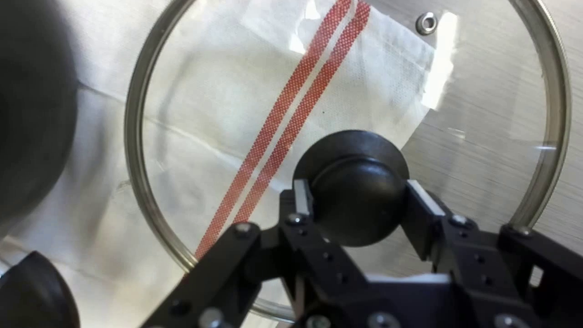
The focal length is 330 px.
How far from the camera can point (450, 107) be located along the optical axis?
237 mm

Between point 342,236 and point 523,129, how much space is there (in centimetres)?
17.9

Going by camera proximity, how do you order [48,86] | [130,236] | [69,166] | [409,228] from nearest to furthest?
1. [409,228]
2. [48,86]
3. [69,166]
4. [130,236]

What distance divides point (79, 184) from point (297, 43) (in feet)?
0.63

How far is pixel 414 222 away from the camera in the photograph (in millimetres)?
145

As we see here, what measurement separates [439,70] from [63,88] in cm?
24.9

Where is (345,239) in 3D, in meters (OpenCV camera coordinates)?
(0.026, 0.035, 0.159)

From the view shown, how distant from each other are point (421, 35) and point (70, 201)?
283mm

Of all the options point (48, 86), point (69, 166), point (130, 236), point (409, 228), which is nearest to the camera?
point (409, 228)

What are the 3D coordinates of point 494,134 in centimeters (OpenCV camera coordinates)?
(14.9, -2.3, 24.5)

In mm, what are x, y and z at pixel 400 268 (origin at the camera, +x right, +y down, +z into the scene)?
(93, 88, 286)

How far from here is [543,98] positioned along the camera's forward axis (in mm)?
236

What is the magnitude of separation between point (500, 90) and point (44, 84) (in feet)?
0.99

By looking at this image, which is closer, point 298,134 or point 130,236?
point 298,134

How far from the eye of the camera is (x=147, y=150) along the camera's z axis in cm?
24.5

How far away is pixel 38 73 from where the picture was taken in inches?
8.06

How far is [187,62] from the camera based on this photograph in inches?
8.80

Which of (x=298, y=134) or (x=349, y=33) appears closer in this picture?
(x=349, y=33)

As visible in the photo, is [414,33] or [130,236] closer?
[414,33]

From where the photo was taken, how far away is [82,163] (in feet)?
0.81

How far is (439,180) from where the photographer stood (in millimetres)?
257

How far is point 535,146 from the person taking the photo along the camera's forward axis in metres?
0.25

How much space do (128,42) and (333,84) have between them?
0.14m
